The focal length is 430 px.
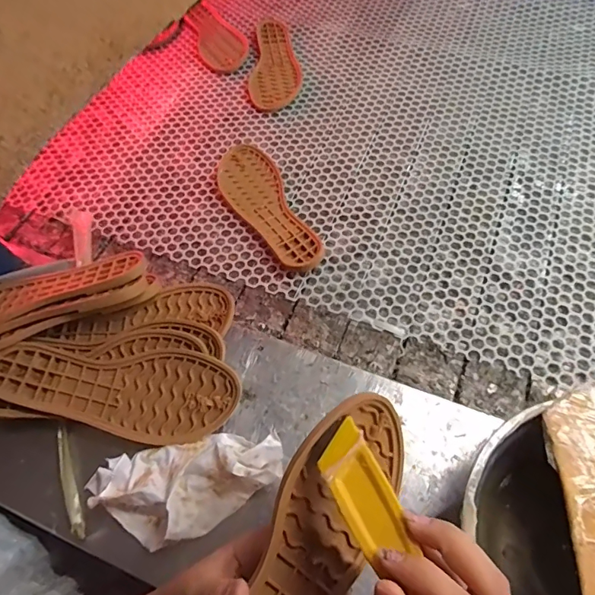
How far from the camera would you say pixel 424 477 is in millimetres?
376

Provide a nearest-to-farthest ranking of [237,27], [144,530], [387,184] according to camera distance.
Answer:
[144,530] → [387,184] → [237,27]

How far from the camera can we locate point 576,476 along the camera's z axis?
0.309 metres

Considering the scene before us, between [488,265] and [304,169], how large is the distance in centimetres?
27.7

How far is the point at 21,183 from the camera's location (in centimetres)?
60.6

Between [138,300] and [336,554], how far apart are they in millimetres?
303

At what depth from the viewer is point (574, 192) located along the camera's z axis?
1.854ft

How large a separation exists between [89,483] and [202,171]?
0.418 meters

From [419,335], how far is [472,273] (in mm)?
109

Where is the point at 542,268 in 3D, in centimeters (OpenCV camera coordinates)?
(29.3, -3.5, 50.9)

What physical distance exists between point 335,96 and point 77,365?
21.53 inches

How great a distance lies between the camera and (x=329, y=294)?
0.500 m

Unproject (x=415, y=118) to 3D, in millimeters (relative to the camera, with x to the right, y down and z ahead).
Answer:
(180, -273, 650)

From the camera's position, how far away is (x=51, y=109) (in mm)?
446

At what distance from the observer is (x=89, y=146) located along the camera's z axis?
0.643 m

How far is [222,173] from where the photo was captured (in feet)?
1.961

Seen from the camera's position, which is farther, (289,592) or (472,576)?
(289,592)

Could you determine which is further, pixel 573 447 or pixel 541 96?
pixel 541 96

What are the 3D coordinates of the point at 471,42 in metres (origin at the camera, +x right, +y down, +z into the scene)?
(0.302, -0.443, 0.741)

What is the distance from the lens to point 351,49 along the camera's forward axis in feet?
2.456

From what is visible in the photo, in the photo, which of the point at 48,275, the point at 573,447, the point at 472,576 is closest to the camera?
the point at 472,576

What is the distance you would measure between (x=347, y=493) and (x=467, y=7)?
895 millimetres

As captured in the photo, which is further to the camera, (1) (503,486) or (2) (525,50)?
(2) (525,50)
